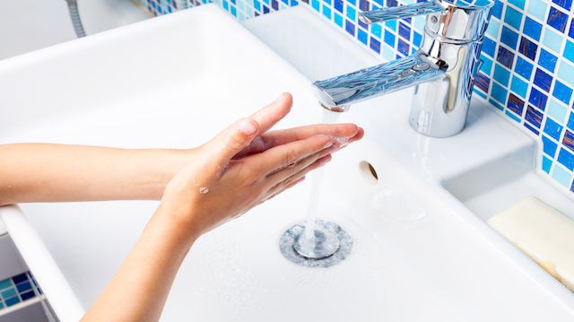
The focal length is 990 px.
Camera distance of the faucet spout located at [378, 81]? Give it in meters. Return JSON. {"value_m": 0.753}
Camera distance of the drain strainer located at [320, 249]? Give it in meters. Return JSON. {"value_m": 0.820}
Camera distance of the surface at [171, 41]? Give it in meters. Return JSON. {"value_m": 0.976}
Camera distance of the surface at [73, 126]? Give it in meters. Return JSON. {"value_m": 0.931}
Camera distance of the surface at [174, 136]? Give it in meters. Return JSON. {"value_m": 0.924}
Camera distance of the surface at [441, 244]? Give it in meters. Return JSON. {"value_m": 0.765}
